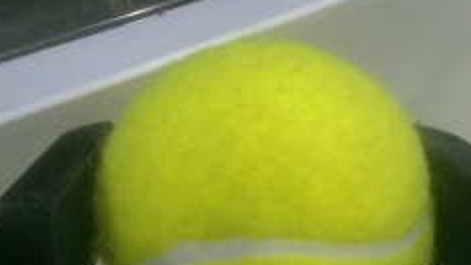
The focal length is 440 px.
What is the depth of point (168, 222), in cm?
7.0
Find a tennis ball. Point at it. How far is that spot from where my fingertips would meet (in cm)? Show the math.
Where the fingertips would meet: pixel (251, 144), depth ≈ 11.2 cm
Tennis ball: pixel (262, 204), depth ≈ 6.6 cm
Ahead = object depth - fingertip depth = 6.6 - 11.2 = -4.6 cm
Right of the fingertips ≈ -0.2 cm
Down from the fingertips ≈ 0.6 cm
Distance = sqrt(ahead^2 + right^2 + down^2) = sqrt((-4.6)^2 + (-0.2)^2 + 0.6^2) = 4.6 cm
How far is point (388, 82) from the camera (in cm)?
16.9
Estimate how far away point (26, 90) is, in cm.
22.6
